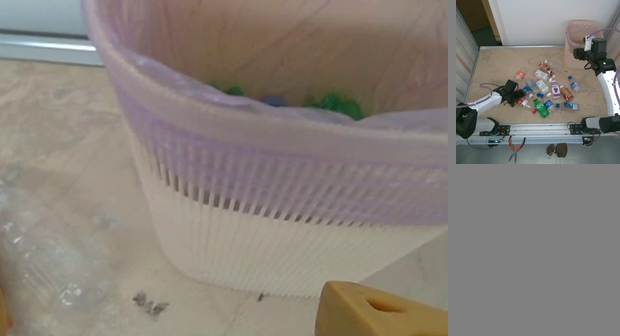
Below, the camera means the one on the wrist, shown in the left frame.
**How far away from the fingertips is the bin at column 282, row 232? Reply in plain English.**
Measured at the fingertips, my distance to the bin at column 282, row 232 is 18.6 centimetres.

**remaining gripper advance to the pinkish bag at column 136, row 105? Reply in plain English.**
Ignoring sideways offset, the pinkish bag at column 136, row 105 is ahead of the fingertips along the approach axis by 11.9 centimetres.

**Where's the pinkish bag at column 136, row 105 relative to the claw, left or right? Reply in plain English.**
With the gripper as reference, the pinkish bag at column 136, row 105 sits to the left.

